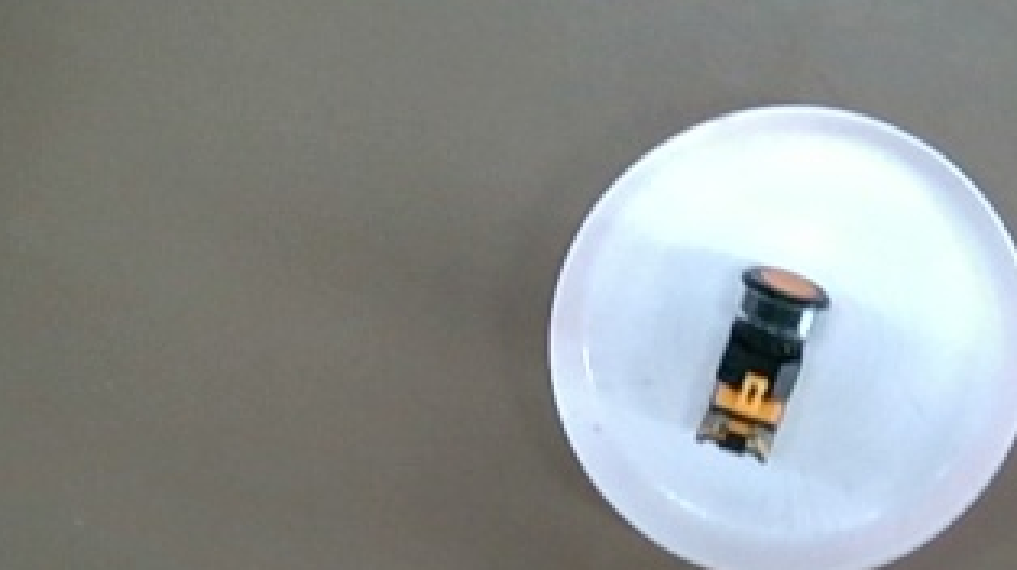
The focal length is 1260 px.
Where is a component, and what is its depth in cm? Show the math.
Location: (778, 306)
Opposite edges: (724, 449), (792, 274)
Size in the image = √((792 − 724)² + (449 − 274)²) = 188 px
Physical size ≈ 7.1 cm
Distance from the camera = focal length × physical size / size in the image = 1260 × 7.1 / 188 = 47.6 cm
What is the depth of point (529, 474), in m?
0.520
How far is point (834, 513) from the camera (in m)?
0.511
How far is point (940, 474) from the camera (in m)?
0.498
